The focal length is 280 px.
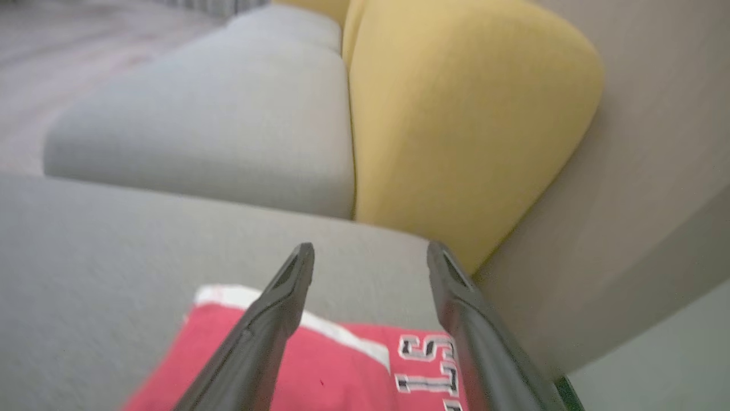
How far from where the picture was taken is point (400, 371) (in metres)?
0.234

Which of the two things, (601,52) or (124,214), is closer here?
(124,214)

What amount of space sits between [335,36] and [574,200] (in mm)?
1731

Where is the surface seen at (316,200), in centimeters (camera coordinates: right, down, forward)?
(-9.5, -5.6, 55.0)

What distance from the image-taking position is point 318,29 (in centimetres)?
165.7

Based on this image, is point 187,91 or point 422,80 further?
point 187,91

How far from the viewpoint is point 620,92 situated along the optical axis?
414 mm

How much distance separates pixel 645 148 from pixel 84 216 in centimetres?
69.4

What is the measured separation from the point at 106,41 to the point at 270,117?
1896 millimetres

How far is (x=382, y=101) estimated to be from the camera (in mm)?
555

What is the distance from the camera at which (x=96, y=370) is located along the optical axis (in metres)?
0.189

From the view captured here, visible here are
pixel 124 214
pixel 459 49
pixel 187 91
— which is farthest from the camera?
pixel 187 91

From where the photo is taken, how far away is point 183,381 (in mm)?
158

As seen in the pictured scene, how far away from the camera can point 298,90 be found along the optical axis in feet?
2.506

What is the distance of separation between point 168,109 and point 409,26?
476mm

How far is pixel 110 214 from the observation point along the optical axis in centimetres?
29.7

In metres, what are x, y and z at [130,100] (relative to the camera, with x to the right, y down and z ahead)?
(-0.436, -0.238, 0.506)

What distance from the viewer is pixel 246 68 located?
770 mm

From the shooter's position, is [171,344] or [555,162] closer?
[171,344]

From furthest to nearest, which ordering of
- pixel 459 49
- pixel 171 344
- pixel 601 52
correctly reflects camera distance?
pixel 601 52 → pixel 459 49 → pixel 171 344

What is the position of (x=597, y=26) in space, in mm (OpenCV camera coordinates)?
(407, -355, 467)

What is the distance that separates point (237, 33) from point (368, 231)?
1066 millimetres

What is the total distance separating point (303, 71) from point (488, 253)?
31.10 inches
